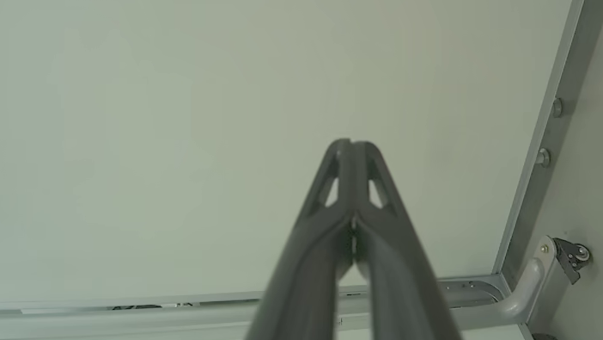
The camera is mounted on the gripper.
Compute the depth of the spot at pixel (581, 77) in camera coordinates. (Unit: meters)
0.678 meters
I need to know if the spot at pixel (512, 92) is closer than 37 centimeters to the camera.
nope
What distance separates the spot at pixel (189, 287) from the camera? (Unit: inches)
36.3 inches
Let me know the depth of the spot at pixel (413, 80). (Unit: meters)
0.650 meters
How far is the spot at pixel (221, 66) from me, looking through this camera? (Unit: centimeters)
63.4 centimeters
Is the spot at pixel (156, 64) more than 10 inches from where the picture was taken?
yep
